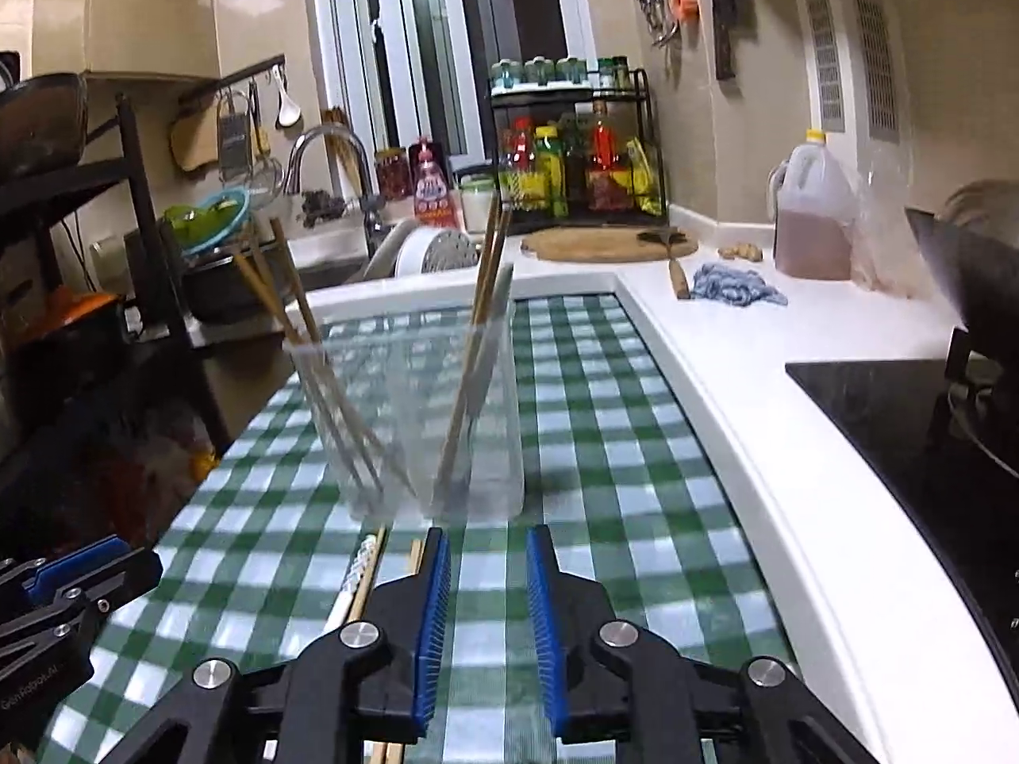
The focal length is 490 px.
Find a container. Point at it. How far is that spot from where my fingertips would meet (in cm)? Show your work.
Where the fingertips would meet: at (491, 559), depth ≈ 12.9 cm
Container: at (397, 369), depth ≈ 30.1 cm
Ahead = object depth − fingertip depth = 30.1 − 12.9 = 17.2 cm
Right of the fingertips ≈ -5.7 cm
Down from the fingertips ≈ -7.1 cm
Total distance = √(ahead² + right² + down²) = √(17.2² + (-5.7)² + (-7.1)²) = 19.5 cm
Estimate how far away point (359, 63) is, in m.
1.12
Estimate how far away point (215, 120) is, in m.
1.07
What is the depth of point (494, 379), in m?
0.31
